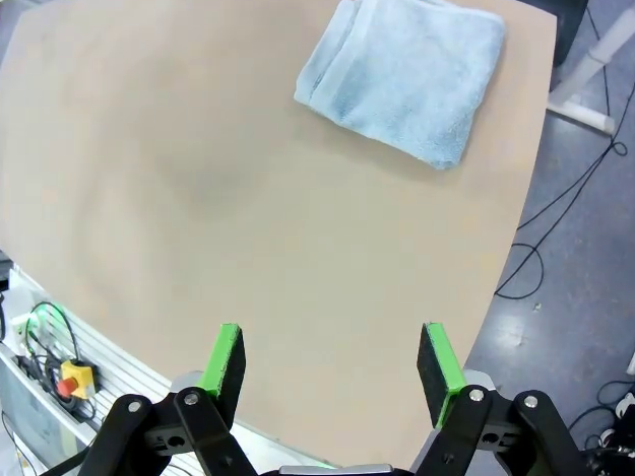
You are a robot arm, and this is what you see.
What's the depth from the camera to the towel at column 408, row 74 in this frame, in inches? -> ~13.3 in
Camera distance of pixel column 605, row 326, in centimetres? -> ~102.6 cm
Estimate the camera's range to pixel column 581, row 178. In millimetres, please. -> ~1039 mm
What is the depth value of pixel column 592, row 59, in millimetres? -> ~631 mm
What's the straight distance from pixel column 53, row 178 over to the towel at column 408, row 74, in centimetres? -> ~61.4 cm
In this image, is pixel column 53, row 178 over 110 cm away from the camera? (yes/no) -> no
